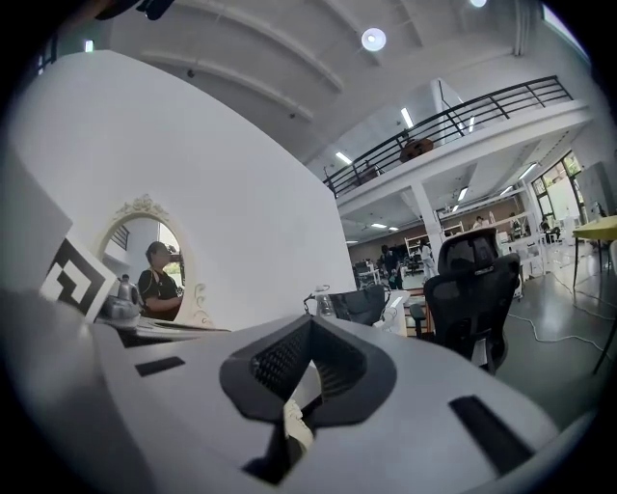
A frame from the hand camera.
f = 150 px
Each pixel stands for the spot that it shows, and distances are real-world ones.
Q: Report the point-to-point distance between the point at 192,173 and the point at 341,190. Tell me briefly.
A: 353.3 centimeters or so.
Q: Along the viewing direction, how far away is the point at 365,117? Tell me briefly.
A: Close to 318.3 centimeters.
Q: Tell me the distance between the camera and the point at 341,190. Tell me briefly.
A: Looks like 368.7 centimeters.
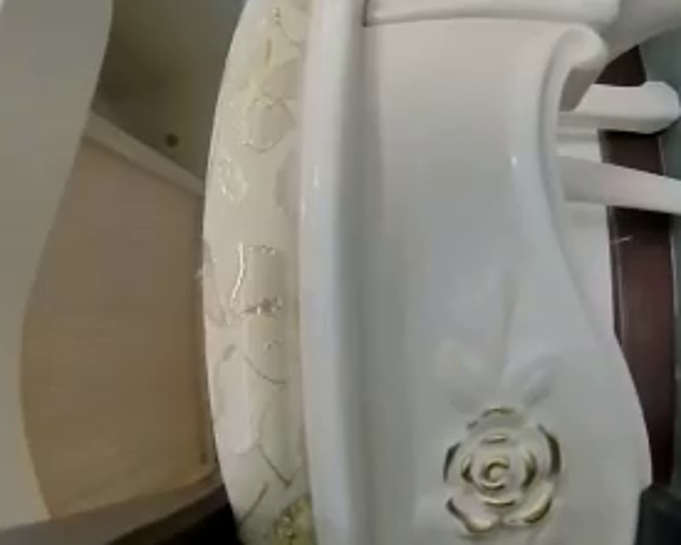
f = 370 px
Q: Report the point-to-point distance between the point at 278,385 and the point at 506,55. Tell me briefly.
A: 9.1 centimeters or so.
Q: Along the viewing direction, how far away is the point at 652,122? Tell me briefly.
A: Close to 37.5 centimeters.
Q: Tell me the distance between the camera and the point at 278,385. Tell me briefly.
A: Looks like 7.8 centimeters.
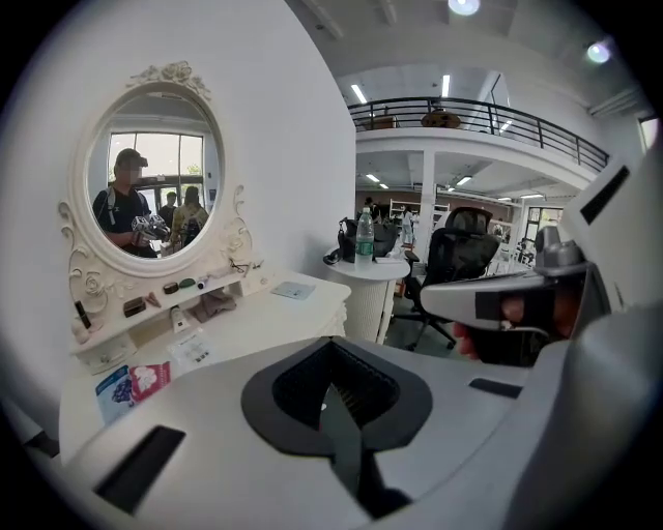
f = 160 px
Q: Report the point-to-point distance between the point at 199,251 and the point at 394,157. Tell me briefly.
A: 406.3 centimeters or so.
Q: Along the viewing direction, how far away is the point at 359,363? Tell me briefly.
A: Close to 7.7 centimeters.
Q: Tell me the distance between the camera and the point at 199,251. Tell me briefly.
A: Looks like 44.0 centimeters.
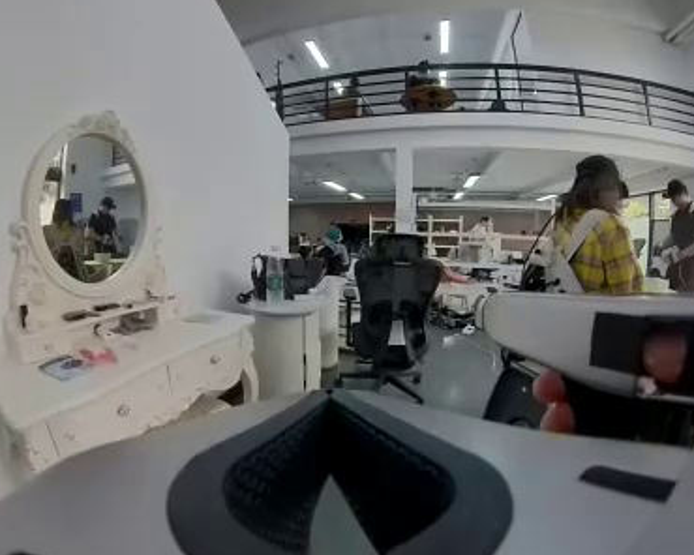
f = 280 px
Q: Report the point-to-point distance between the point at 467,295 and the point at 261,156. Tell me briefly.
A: 314.1 centimeters or so.
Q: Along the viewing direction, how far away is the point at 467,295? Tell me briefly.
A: Close to 375.3 centimeters.
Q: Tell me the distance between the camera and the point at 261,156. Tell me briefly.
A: Looks like 191.2 centimeters.
